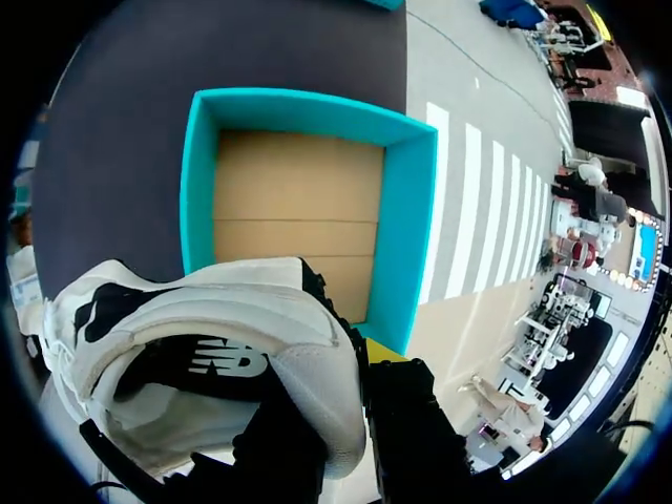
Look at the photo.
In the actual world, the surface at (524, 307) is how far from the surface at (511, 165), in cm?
248.5
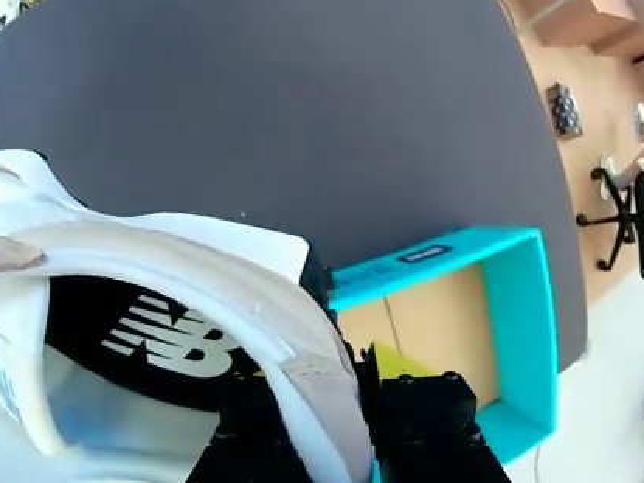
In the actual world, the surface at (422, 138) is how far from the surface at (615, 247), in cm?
167.0
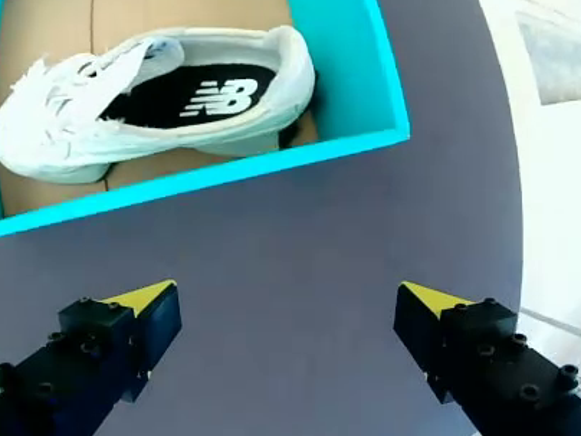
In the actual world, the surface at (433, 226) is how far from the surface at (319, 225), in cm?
14.2
